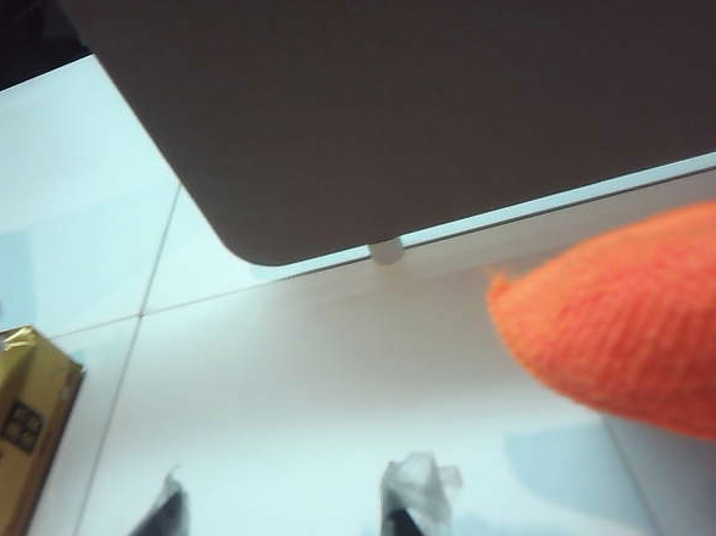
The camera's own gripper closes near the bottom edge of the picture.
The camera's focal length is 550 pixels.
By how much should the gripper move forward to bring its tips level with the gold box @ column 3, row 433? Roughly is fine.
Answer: About 18 centimeters.
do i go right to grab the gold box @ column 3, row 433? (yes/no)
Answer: No.
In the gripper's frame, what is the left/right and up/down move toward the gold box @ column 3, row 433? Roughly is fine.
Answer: 19 centimeters to the left, 15 centimeters down.
